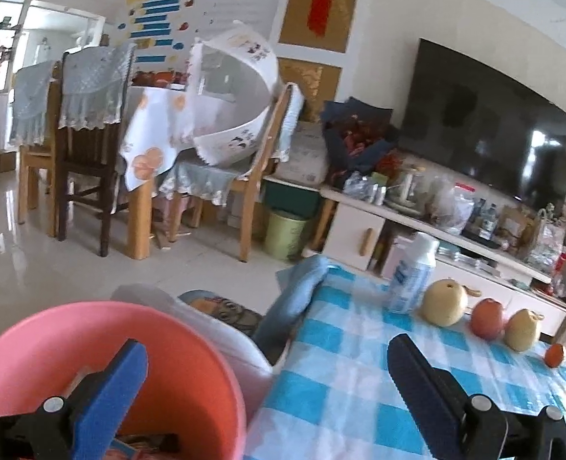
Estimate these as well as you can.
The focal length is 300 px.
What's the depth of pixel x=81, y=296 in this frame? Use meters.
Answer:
0.928 m
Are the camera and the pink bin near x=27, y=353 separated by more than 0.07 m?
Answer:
Yes
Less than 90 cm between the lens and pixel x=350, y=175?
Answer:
No
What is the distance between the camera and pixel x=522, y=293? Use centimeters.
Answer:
126.1 cm
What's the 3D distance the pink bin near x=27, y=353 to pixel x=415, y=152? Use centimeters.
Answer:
174.8 cm
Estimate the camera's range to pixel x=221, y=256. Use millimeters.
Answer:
1528 mm
